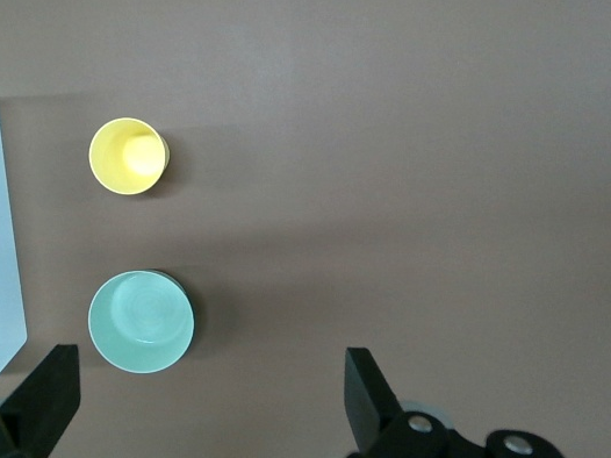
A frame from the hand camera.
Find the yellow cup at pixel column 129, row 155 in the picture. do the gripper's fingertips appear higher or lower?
lower
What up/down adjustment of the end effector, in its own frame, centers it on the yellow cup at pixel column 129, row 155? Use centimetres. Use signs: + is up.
6.4
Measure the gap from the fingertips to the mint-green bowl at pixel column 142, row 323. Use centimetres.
42.5
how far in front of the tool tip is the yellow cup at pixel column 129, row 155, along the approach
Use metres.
0.375
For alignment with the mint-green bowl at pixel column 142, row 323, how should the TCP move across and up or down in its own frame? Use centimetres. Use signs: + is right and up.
[-11.5, -14.5]
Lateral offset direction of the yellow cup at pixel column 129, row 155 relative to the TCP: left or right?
left
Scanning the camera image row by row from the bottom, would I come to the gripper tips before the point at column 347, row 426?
no
